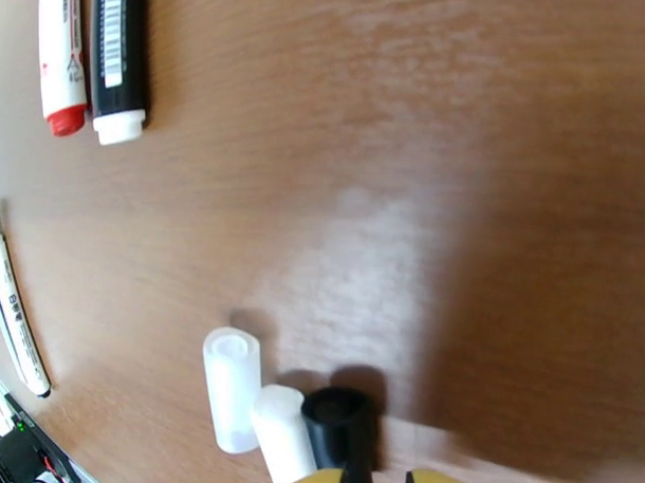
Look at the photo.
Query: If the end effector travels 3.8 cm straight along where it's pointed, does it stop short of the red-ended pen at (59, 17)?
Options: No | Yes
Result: Yes
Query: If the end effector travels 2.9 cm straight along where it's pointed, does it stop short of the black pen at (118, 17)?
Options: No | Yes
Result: Yes
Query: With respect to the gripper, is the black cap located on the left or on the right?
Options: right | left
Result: left
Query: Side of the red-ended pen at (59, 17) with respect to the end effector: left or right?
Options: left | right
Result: left
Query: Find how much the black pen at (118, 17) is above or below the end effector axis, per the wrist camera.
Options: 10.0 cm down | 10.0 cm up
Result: 10.0 cm up
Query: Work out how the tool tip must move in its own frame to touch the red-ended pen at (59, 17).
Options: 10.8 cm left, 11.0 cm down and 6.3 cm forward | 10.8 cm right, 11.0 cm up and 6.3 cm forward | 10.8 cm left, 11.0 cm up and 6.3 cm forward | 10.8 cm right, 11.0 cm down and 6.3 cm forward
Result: 10.8 cm left, 11.0 cm up and 6.3 cm forward
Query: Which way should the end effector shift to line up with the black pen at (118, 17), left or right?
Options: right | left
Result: left
